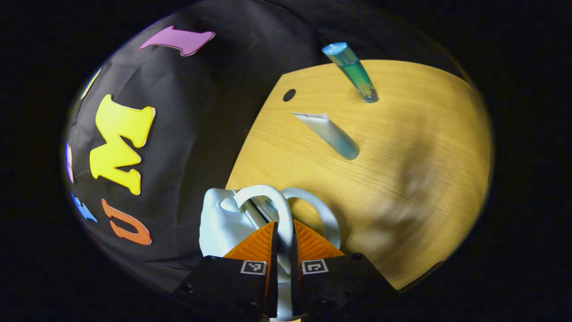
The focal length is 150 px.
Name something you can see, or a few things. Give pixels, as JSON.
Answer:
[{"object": "table", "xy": [424, 156]}]

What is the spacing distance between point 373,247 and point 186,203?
0.59 meters

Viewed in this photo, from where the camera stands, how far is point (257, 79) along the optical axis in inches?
16.64

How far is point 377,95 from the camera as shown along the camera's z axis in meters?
0.21

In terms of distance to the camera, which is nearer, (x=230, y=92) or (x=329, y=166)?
(x=329, y=166)

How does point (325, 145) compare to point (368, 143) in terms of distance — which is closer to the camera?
point (368, 143)

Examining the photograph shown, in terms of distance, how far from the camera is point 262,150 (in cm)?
42.0

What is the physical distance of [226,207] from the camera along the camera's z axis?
0.510ft

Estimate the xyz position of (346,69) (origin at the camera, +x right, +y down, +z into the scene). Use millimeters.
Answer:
(98, -167, 163)

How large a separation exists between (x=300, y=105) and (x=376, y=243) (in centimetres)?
40.1

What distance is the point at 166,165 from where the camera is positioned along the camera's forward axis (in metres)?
0.35

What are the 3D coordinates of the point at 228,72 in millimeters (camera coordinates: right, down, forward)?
(-191, -343, 354)

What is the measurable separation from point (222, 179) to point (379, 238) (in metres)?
0.51

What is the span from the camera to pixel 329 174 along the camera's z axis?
0.25 meters

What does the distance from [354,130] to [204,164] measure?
1.502 feet

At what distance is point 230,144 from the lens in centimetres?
46.8

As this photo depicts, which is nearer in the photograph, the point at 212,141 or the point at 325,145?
the point at 325,145

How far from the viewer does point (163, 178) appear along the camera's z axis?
0.35 meters
